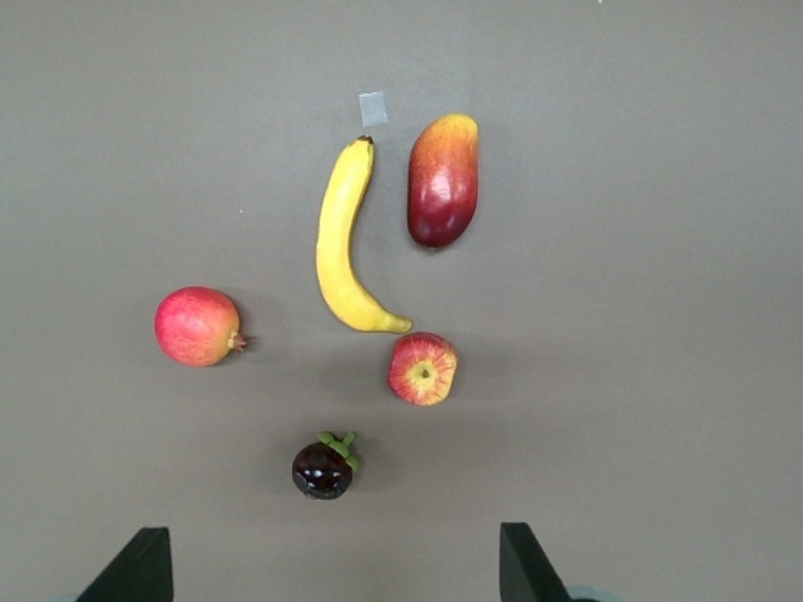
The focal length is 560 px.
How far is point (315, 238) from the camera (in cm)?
55.6
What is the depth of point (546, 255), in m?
0.552
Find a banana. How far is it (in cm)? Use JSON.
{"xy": [346, 295], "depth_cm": 52.9}
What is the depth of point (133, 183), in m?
0.553
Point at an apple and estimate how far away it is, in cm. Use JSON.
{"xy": [422, 367], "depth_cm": 51.0}
